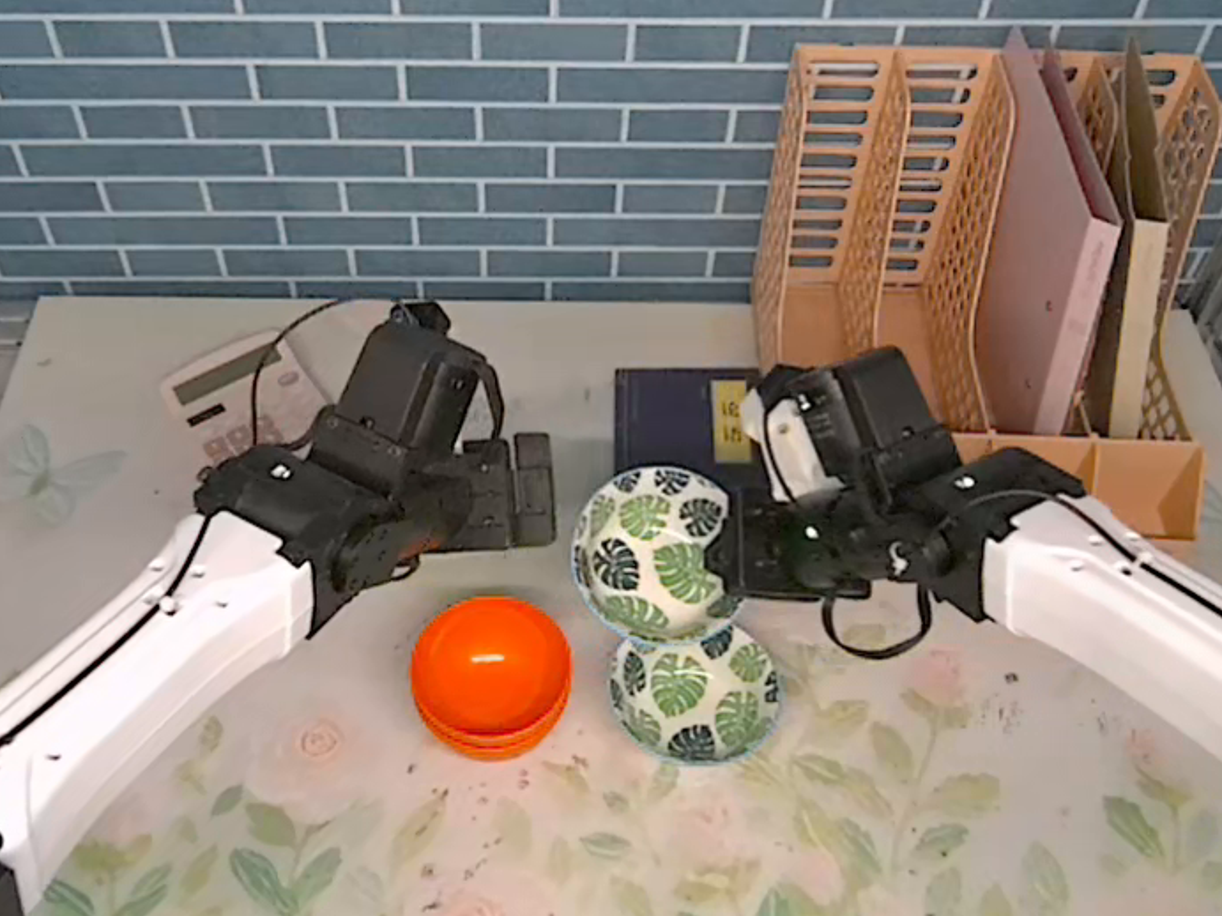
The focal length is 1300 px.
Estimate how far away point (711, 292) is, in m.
1.256
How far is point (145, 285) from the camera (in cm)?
125.2
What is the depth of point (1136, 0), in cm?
102.8
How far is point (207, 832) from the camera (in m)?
0.914
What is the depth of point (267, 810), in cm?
92.3
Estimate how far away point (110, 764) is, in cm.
49.3
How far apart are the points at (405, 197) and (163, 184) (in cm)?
21.6
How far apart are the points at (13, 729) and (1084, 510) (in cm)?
46.3
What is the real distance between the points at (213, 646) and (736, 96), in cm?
72.5
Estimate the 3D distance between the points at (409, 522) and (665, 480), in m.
0.283
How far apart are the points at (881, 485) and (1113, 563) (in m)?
0.133
